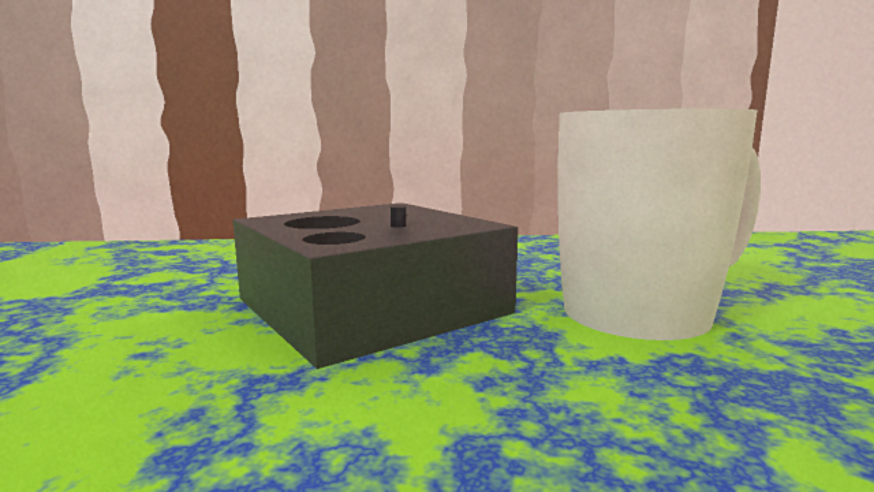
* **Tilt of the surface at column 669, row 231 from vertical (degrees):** 4
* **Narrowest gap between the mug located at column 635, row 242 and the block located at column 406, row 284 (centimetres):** 2.4
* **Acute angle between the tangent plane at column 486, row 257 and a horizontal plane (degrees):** 90
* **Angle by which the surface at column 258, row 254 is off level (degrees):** 90
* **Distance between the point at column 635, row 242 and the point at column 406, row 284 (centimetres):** 11.4
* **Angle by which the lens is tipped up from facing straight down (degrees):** 77
